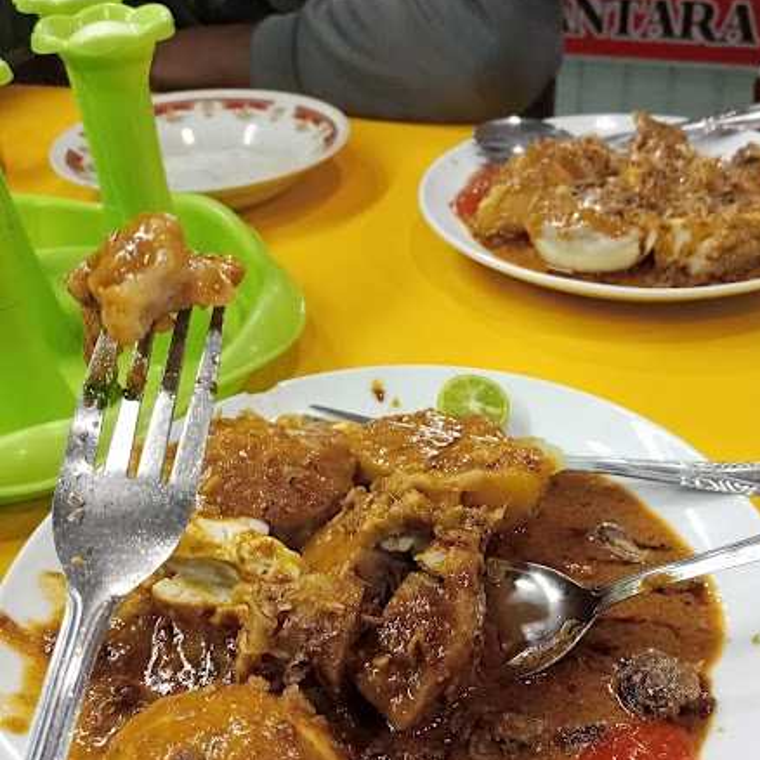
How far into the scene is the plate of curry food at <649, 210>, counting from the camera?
713 mm
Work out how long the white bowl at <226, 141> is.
174 mm
